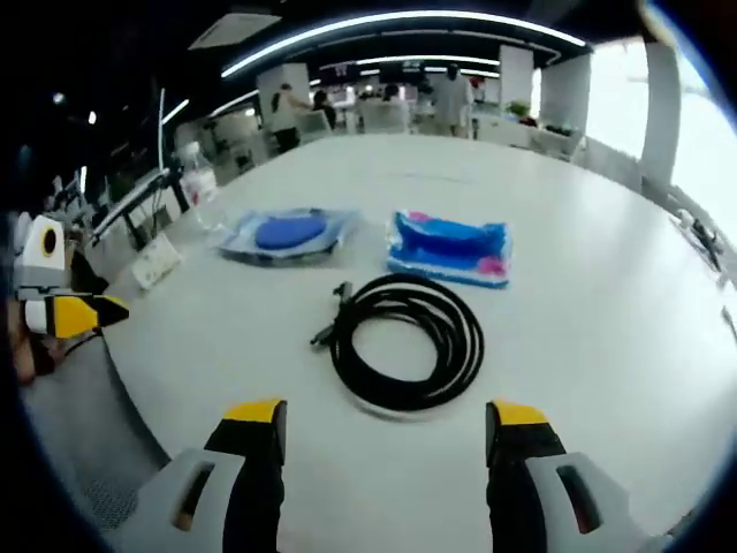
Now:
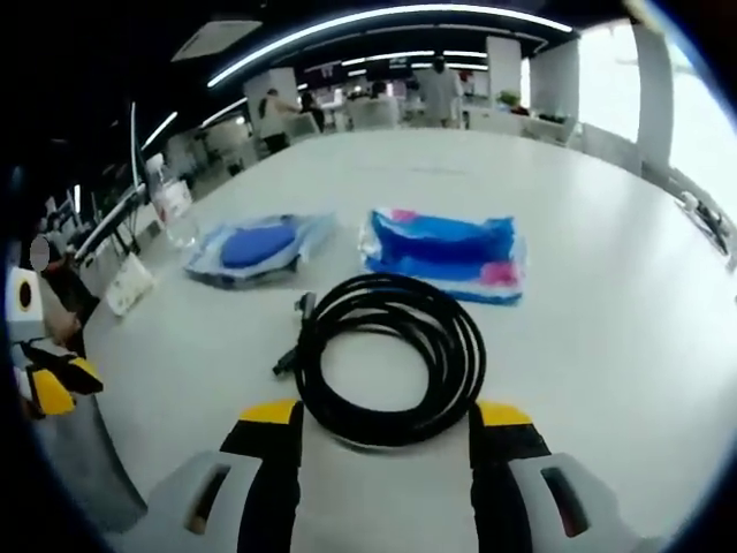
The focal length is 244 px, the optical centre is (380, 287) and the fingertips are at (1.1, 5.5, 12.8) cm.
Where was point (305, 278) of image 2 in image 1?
[339, 259]
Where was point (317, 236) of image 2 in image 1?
[347, 228]
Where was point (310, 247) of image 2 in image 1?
[344, 236]
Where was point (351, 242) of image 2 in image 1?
[379, 234]
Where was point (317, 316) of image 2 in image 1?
[353, 301]
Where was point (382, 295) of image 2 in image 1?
[407, 292]
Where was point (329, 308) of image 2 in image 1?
[363, 296]
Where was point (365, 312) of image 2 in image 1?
[392, 304]
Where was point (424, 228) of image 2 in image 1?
[437, 228]
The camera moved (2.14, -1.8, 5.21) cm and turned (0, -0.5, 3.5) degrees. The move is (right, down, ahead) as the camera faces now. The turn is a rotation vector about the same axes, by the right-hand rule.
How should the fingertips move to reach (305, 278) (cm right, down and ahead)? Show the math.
In image 1: (339, 259)
Lens distortion: small
Without the rotation = (339, 259) rotated by (0, 0.5, -3.5) degrees = (340, 262)
Parallax in x = 340 − 305 = 35 px
Pixels from centre = 340 − 380 = -40 px
Depth = (focal length × move right − pixels from centre × move ahead) ÷ parallax = (244 × 2.14 − (-40) × 5.21) ÷ 35 = (522.16 − (-208.4)) ÷ 35 = 730.56 ÷ 35 = 20.9 cm
Right of the camera ≈ -6.7 cm
Down from the camera ≈ -0.8 cm
From the fingertips = (right, down, depth) − fingertips = (-6.7, -0.8, 20.9) − (1.1, 5.5, 12.8) = (-7.8, -6.3, 8.1) cm
Between the fingers? no
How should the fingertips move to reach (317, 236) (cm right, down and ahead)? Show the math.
In image 1: (347, 228)
Lens distortion: small
Without the rotation = (347, 228) rotated by (0, 0.5, -3.5) degrees = (346, 230)
Parallax in x = 346 − 317 = 29 px
Pixels from centre = 346 − 380 = -34 px
Depth = (focal length × move right − pixels from centre × move ahead) ÷ parallax = (244 × 2.14 − (-34) × 5.21) ÷ 29 = (522.16 − (-177.14)) ÷ 29 = 699.3 ÷ 29 = 24.1 cm
Right of the camera ≈ -6.5 cm
Down from the camera ≈ -5.3 cm
From the fingertips = (right, down, depth) − fingertips = (-6.5, -5.3, 24.1) − (1.1, 5.5, 12.8) = (-7.6, -10.8, 11.3) cm
Between the fingers? no
